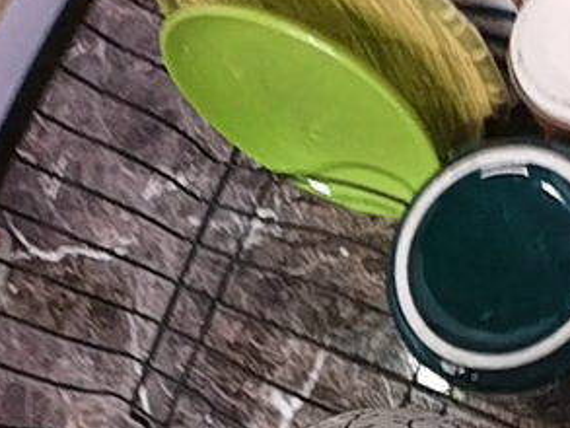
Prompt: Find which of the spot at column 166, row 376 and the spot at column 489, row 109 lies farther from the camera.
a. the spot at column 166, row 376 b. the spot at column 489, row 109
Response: a

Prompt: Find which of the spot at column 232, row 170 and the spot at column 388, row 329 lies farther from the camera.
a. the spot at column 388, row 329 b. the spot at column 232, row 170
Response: b

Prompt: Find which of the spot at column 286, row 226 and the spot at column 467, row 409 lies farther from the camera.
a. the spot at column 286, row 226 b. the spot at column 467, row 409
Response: a

